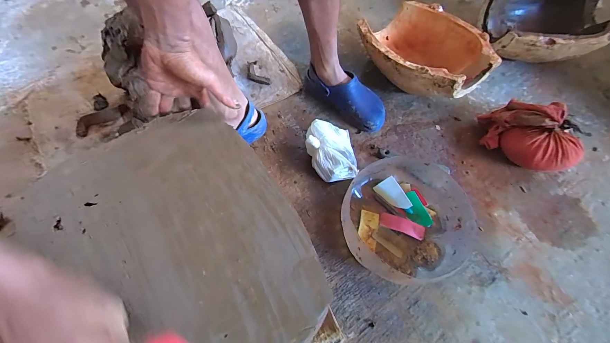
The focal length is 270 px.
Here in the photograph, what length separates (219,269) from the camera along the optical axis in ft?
1.179

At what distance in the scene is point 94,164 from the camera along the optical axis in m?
0.410

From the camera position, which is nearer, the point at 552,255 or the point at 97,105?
the point at 552,255

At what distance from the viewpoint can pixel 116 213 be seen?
1.244 feet

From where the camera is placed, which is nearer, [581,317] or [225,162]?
[225,162]

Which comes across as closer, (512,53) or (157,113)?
(157,113)

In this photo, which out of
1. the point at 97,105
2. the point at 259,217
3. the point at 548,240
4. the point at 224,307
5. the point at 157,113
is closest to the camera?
the point at 224,307

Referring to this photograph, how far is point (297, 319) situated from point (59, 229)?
344mm

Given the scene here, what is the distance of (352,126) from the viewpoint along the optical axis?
0.728 meters

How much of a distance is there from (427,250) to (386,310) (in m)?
0.149

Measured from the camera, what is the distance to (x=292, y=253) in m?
0.377

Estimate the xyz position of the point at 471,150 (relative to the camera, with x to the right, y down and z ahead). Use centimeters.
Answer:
(44.6, -5.7, 71.2)

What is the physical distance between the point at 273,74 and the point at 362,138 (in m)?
0.335

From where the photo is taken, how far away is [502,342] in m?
0.511

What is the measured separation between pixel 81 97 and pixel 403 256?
3.029ft

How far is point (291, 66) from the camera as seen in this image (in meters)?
0.827

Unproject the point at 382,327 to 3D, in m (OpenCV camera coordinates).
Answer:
(0.154, 0.310, 0.527)

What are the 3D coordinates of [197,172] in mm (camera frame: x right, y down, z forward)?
(-166, 2, 412)

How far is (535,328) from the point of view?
0.526 m

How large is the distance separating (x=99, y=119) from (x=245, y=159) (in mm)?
536

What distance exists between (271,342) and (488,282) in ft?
1.597

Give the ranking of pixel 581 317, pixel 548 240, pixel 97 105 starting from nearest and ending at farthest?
1. pixel 581 317
2. pixel 548 240
3. pixel 97 105

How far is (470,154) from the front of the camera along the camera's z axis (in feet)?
2.261
